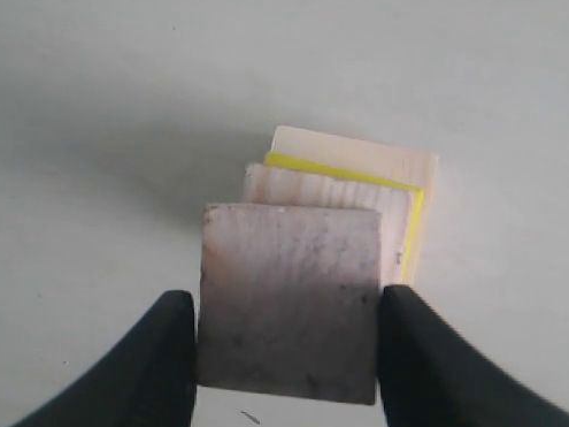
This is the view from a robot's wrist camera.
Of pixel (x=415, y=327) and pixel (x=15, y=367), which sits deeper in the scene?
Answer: pixel (x=15, y=367)
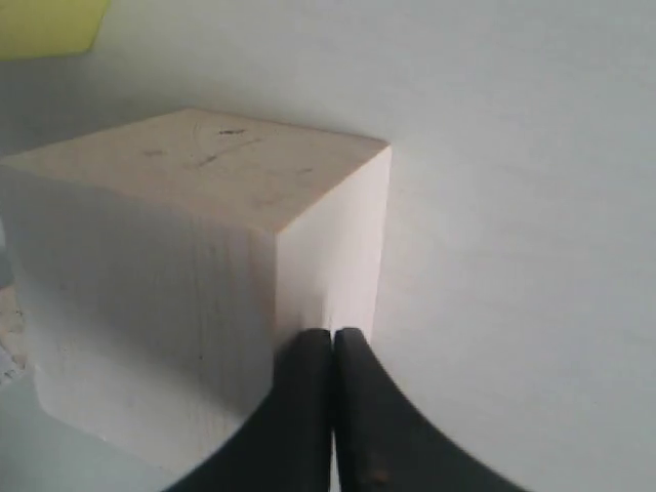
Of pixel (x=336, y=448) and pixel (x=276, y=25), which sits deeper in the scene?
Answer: pixel (x=276, y=25)
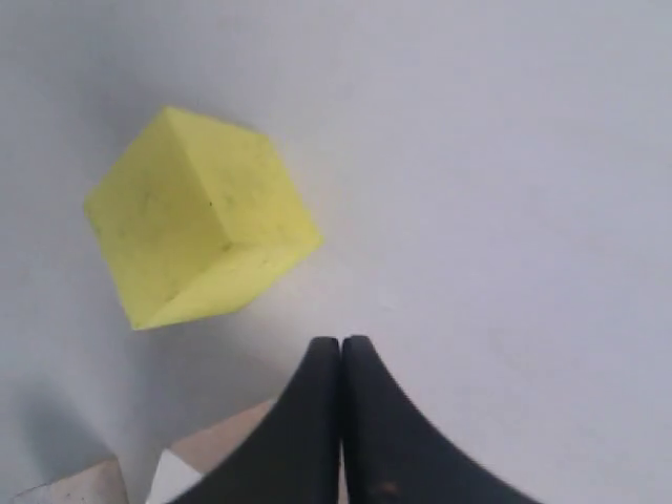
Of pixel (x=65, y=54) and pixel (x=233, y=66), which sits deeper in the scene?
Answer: pixel (x=65, y=54)
